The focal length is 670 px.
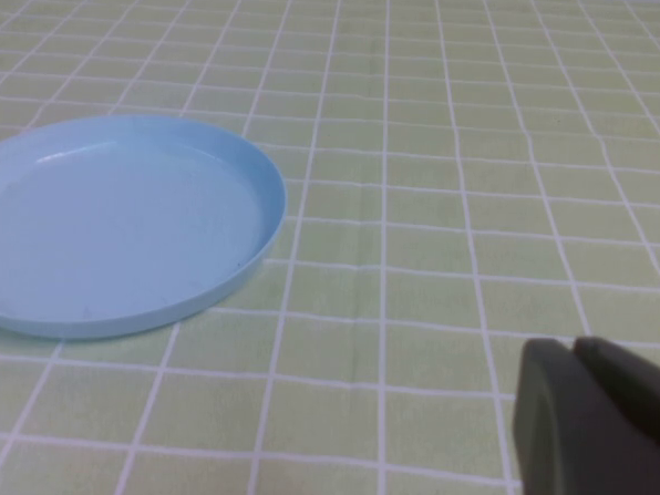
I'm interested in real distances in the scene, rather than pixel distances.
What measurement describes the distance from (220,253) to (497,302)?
0.15m

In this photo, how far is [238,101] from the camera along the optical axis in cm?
50.4

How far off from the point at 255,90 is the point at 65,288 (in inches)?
9.68

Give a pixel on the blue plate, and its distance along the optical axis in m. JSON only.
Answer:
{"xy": [112, 223], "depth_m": 0.375}

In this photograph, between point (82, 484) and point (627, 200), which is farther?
point (627, 200)

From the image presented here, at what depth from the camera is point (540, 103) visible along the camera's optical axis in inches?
20.57

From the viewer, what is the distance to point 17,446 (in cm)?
26.2

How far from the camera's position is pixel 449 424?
0.921ft

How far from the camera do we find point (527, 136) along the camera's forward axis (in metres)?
0.48

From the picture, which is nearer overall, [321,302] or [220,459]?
[220,459]

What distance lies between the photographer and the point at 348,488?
0.26 meters

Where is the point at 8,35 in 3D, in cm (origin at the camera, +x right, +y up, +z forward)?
(-27.4, 18.0, 57.8)

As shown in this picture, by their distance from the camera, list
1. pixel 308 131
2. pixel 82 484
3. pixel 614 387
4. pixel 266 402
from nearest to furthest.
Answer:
pixel 614 387
pixel 82 484
pixel 266 402
pixel 308 131

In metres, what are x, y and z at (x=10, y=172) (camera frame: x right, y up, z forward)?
(-0.190, 0.045, 0.401)

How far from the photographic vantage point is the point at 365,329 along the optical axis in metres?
0.32

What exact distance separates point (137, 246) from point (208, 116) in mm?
155

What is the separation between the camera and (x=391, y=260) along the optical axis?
1.197 ft

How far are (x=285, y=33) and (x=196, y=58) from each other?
9.2 centimetres
